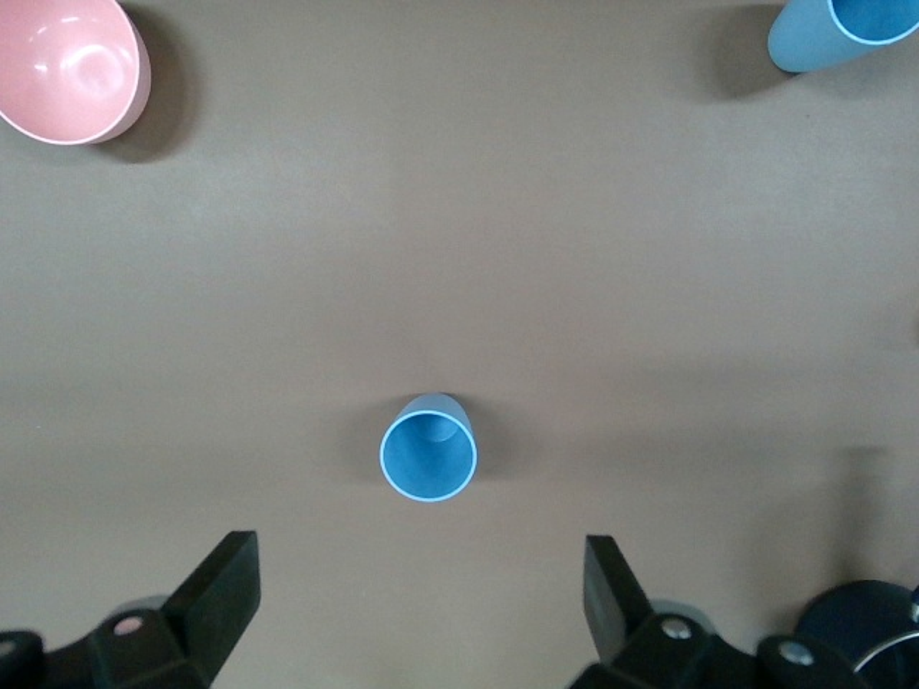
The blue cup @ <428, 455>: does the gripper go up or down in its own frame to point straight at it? Down.
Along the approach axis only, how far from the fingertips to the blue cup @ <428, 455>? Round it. 14 in.
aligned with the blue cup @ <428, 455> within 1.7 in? No.
